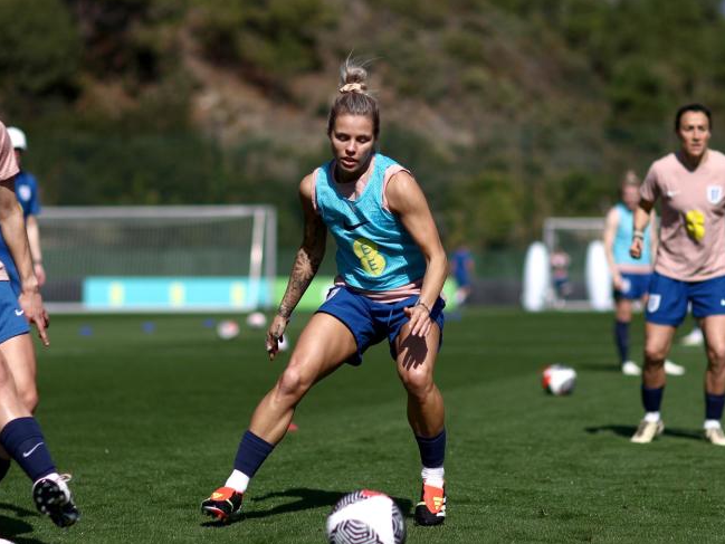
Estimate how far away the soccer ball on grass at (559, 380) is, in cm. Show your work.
Opposite edges: (541, 380), (576, 380)
Real size: about 32.8 cm
Apparent size = 576 - 541 = 35 px
Focal length: about 1490 px
Depth = focal length * real size / apparent size = 1490 * 32.8 / 35 = 1396.3 cm
